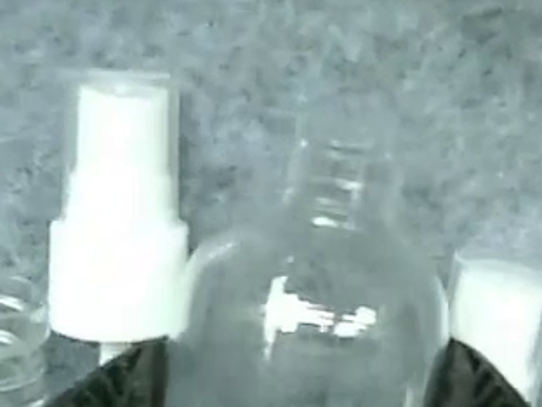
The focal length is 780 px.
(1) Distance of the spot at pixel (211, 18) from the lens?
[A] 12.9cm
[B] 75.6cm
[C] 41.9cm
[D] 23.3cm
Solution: [A]
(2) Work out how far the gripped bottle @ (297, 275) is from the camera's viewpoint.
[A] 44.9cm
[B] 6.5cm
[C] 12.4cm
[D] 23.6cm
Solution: [C]
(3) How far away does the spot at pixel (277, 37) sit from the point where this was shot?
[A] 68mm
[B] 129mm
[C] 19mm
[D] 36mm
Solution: [B]
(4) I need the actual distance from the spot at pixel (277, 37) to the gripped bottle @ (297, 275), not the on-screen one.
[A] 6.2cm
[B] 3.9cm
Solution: [B]
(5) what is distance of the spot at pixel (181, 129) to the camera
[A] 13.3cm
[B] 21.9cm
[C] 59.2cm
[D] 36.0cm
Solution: [A]
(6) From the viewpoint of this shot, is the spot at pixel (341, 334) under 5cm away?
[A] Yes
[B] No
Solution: [B]
